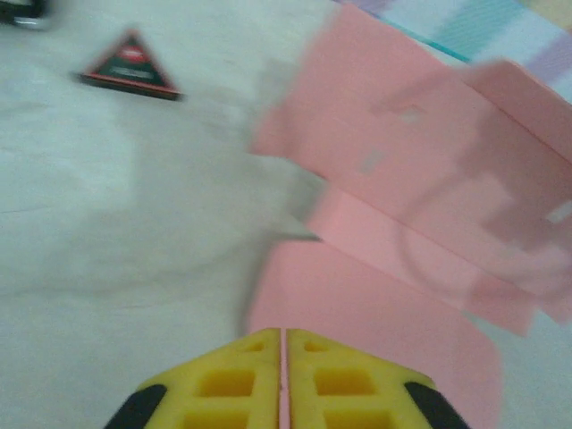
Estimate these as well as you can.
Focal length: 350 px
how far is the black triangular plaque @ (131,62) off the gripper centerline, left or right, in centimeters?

11cm to the left

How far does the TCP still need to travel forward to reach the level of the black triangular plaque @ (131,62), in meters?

Approximately 0.20m

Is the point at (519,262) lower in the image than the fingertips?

No

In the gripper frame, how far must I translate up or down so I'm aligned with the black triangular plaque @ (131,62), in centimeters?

6cm up

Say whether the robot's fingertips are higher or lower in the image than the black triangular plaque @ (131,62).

Lower

